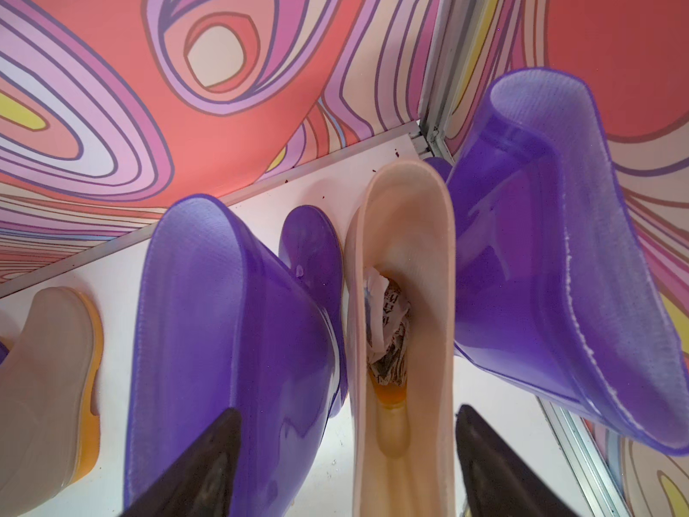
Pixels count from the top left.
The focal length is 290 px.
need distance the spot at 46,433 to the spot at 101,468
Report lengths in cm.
Roughly 8.4 cm.
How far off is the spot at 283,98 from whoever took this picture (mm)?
It's about 368 mm away.
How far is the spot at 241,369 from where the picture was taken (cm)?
The camera is 11.7 cm from the spot at 241,369.
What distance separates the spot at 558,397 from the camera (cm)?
Approximately 13.4 cm.
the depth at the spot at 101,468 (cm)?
Close to 38.6 cm.
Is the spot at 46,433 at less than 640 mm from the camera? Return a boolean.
true
